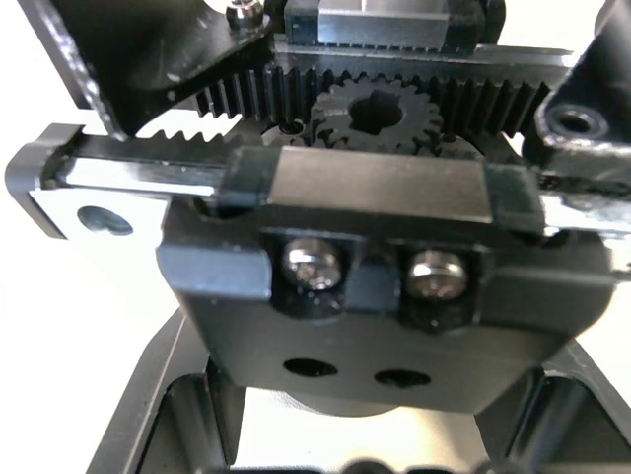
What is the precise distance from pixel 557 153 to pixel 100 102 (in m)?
0.08

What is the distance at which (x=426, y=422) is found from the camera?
3.58 inches

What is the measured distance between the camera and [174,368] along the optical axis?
0.212 ft

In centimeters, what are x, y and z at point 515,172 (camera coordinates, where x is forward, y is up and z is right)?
(6.0, 1.0, 3.2)

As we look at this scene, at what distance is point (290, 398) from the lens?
9.4 cm

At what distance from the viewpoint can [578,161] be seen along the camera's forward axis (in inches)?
2.48

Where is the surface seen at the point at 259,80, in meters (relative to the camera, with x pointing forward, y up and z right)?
(0.069, 0.028, -0.009)

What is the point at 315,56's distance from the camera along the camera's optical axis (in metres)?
0.07

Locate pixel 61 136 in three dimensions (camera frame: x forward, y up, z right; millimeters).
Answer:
(65, 17, -43)

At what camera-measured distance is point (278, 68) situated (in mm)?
65

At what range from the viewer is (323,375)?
0.06 metres

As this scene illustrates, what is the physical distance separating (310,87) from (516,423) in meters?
0.07

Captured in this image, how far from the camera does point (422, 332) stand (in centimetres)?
6.1

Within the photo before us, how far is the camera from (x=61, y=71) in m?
0.07

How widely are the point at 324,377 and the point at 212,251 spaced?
28mm

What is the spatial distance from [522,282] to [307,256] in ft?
0.10

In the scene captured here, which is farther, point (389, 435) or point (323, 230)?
point (389, 435)

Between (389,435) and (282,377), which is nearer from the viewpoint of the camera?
(282,377)

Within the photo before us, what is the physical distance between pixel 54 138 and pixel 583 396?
100mm

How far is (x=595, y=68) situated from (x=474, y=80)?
0.02 metres

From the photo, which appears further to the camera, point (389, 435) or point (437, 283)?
point (389, 435)
